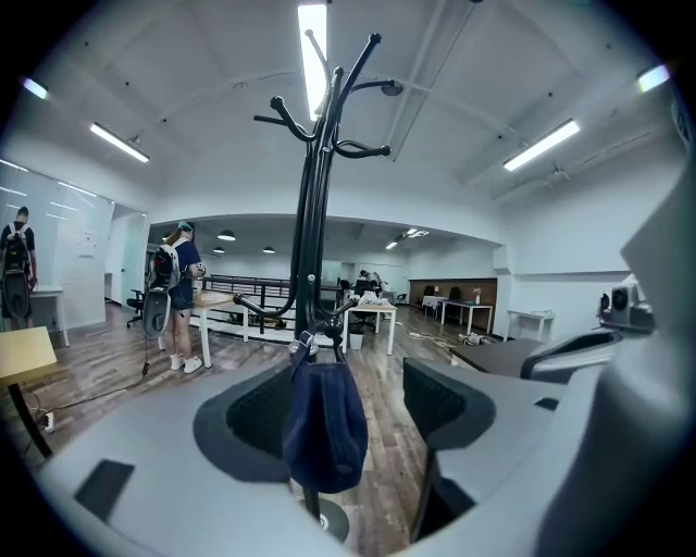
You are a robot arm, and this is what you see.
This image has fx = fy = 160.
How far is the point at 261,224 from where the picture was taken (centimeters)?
382.2 cm
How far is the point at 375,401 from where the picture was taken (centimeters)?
132.5 cm
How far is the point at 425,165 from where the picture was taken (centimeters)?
250.8 cm
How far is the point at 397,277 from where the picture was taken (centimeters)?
441.8 cm
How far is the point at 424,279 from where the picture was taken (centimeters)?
447.7 cm
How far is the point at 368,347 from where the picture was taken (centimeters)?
262.9 cm
